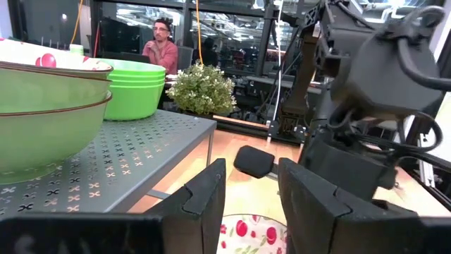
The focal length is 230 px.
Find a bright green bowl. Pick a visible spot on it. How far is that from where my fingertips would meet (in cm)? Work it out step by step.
Where the fingertips would meet: pixel (248, 169), depth ~ 11.0 cm
Bright green bowl: pixel (134, 103), depth ~ 28.1 cm
Forward = object depth - fingertip depth = 28.1 - 11.0 = 17.1 cm
Right of the fingertips ~ -12.5 cm
Down from the fingertips ~ -5.2 cm
Total distance = sqrt(forward**2 + right**2 + down**2) = sqrt(17.1**2 + (-12.5)**2 + (-5.2)**2) = 21.8 cm
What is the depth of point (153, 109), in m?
0.312
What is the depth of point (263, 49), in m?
1.429
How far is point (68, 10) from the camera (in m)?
3.315
